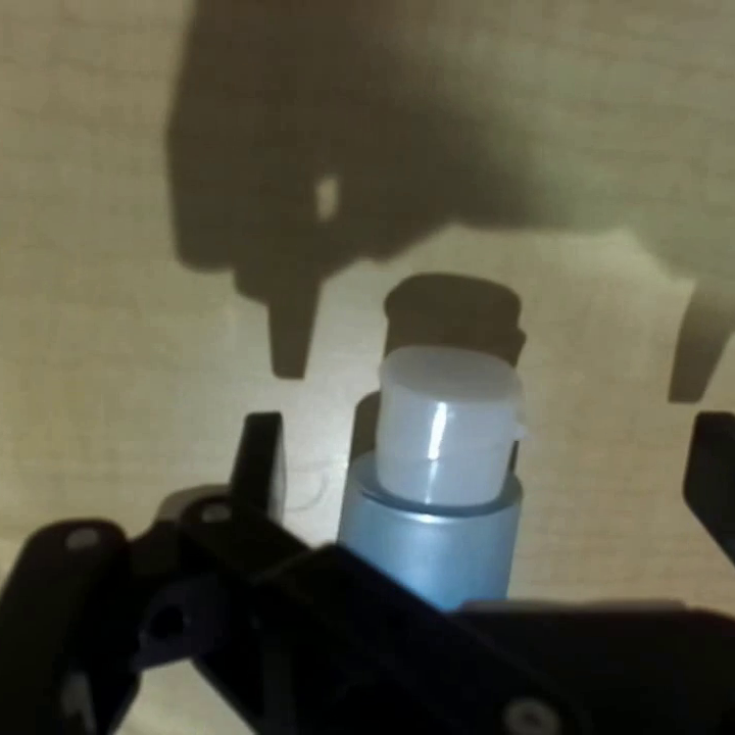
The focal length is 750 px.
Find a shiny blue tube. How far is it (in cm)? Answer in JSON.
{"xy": [439, 547], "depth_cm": 16.5}
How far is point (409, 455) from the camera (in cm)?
15.8
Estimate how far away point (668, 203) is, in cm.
16.1
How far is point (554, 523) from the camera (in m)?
0.193
